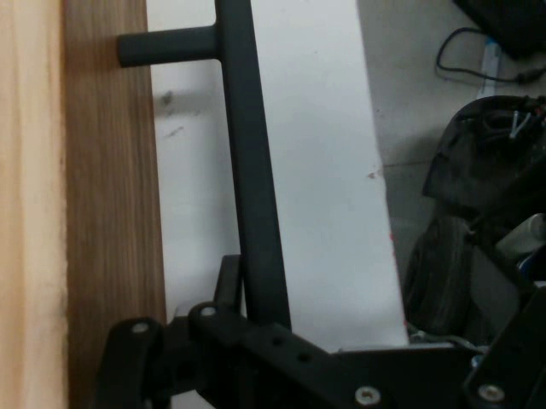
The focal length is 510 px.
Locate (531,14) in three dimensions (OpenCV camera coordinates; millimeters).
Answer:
(414, -306, 836)

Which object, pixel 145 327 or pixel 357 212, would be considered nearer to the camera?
pixel 145 327

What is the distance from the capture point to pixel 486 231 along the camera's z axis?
2.002 feet

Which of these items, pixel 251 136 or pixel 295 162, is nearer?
pixel 251 136

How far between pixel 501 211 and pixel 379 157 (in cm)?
42.1

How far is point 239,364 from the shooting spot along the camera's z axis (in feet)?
0.38

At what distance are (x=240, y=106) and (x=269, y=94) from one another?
0.09 m

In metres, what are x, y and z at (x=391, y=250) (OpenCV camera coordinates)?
(0.055, 0.022, 0.242)

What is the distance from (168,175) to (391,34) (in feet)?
2.26

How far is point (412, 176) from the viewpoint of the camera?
2.553 feet

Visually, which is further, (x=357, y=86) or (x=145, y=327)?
(x=357, y=86)

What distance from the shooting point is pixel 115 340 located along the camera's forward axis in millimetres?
120

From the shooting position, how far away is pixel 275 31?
279 millimetres

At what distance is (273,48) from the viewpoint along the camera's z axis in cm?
27.6

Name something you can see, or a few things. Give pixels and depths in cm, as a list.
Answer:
- handle [256,204]: 17.5 cm

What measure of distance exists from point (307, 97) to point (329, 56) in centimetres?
2.7

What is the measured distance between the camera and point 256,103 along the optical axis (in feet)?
0.61

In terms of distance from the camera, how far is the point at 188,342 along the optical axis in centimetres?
13.1
